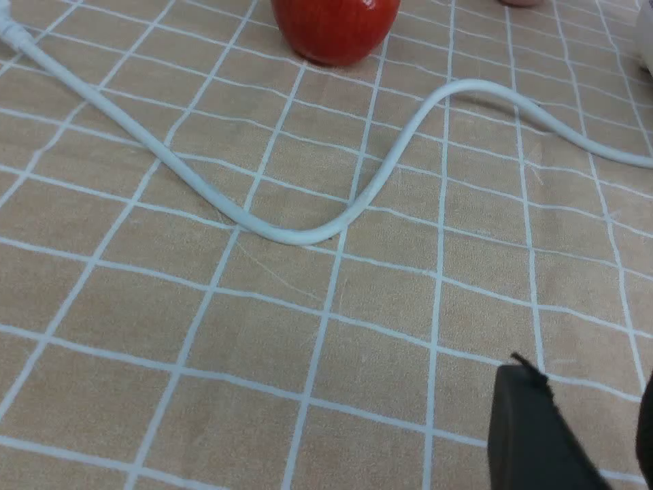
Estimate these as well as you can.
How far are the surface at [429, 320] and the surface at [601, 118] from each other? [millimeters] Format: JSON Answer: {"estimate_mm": 264}
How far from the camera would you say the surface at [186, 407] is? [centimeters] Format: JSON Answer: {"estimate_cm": 21.2}
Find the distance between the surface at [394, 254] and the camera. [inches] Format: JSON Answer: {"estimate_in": 11.5}
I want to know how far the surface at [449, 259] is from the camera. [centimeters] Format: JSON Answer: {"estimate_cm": 30.0}
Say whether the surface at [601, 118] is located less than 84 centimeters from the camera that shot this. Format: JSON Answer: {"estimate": true}
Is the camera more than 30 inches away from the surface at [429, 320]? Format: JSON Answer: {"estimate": false}
